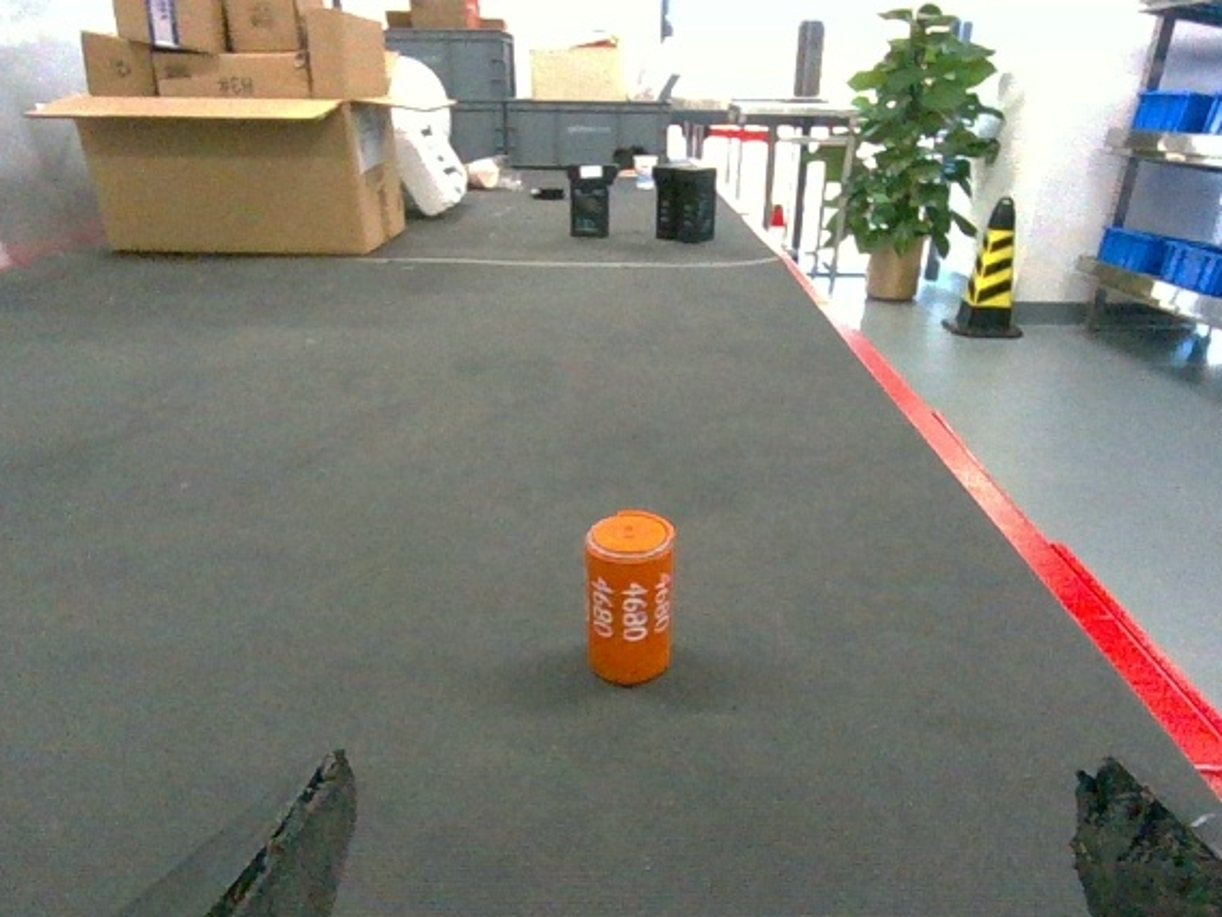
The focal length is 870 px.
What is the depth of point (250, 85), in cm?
144.0
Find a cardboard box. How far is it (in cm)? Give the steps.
Position in the image: (121, 69)
Opposite edges: (84, 64), (151, 64)
Apparent size = 151 - 84 = 67 px
Physical size ~ 11.4 cm
Depth = focal length * physical size / apparent size = 870 * 11.4 / 67 = 148.0 cm
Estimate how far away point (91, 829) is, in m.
0.37
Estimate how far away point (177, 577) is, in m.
0.55
